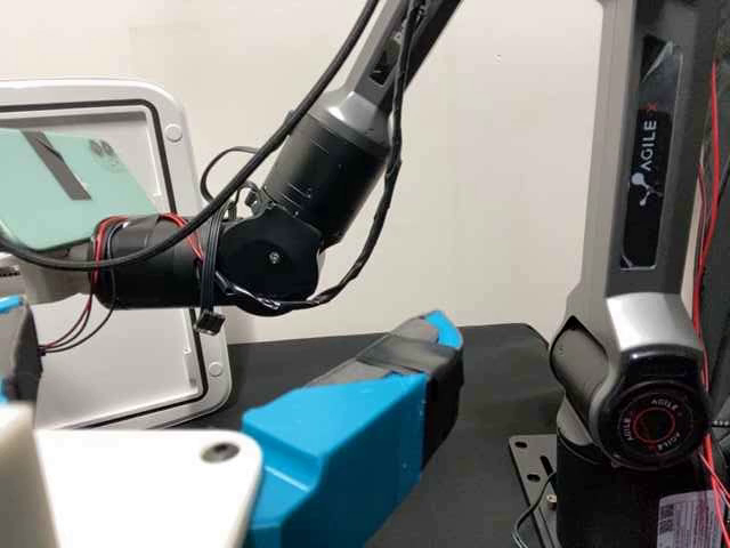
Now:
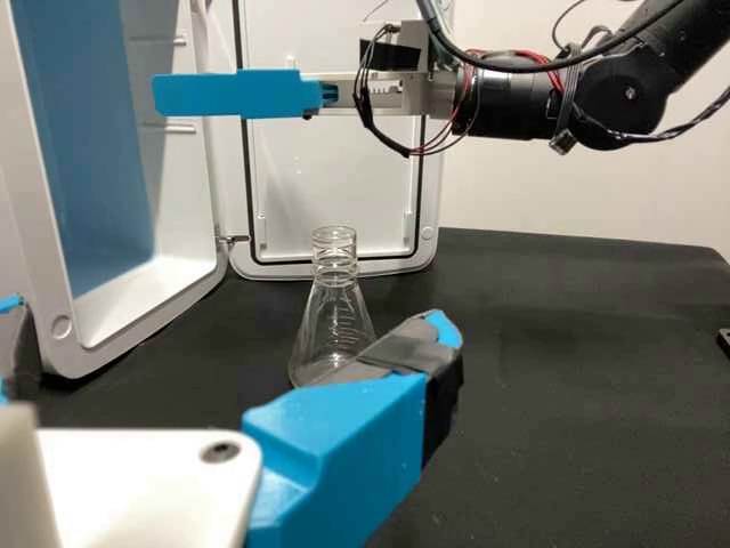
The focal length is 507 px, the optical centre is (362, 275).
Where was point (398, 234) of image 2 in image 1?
[182, 377]
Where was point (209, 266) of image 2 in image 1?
out of view
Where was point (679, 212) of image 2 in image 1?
[486, 294]
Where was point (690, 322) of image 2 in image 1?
[486, 430]
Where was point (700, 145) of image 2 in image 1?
[488, 230]
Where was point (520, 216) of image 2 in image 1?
[339, 319]
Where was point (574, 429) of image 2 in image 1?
out of view
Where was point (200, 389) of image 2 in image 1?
out of view
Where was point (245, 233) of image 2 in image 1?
out of view
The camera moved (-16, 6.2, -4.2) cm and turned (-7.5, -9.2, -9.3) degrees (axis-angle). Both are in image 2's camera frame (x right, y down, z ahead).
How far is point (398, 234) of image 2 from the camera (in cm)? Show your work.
In image 1: (182, 377)
Lens distortion: small
Corrected for the turn = (182, 377) rotated by (7.5, 9.2, 9.3) degrees = (263, 284)
Shift in x = 263 - 398 = -135 px
Pixels from centre = 263 - 362 = -99 px
Depth = (focal length * move right - pixels from centre * move ahead) / shift = (507 * (-16) - (-99) * (-4.2)) / (-135) = (-8112 - 415.8) / (-135) = -8527.8 / (-135) = 63.2 cm
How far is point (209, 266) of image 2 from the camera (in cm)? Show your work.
In image 1: out of view, so can't triangulate
Depth ~ 59.6 cm
